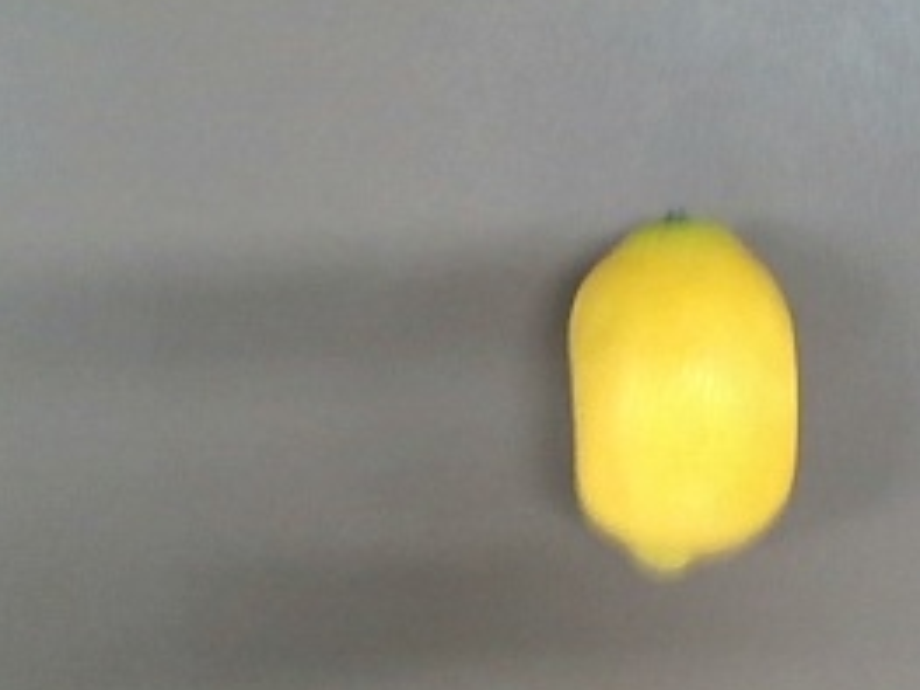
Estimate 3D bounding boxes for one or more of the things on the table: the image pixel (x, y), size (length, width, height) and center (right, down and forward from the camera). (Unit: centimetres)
1. yellow lemon: [683, 359], [8.4, 5.3, 5.7], [5.7, 1.1, 34.1] cm

